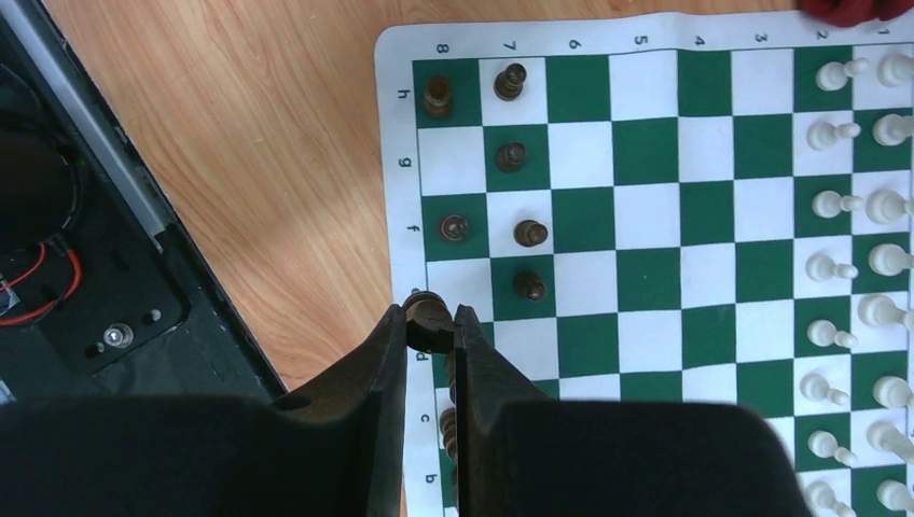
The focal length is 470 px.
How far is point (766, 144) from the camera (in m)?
0.270
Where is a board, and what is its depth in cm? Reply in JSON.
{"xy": [648, 183], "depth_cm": 26.7}
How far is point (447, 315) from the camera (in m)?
0.158
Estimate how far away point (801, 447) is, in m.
0.288
